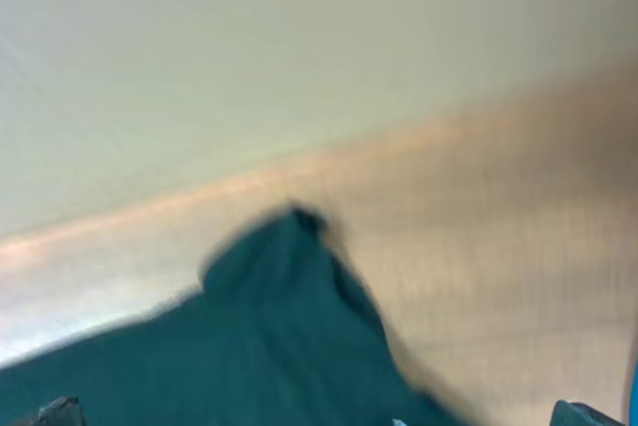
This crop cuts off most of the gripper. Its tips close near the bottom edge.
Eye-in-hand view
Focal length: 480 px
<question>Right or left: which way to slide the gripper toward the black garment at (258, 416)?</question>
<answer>Left</answer>
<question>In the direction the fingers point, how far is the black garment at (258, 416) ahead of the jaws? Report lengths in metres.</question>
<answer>Around 0.229 m</answer>
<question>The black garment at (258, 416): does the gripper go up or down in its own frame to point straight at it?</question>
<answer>Down</answer>
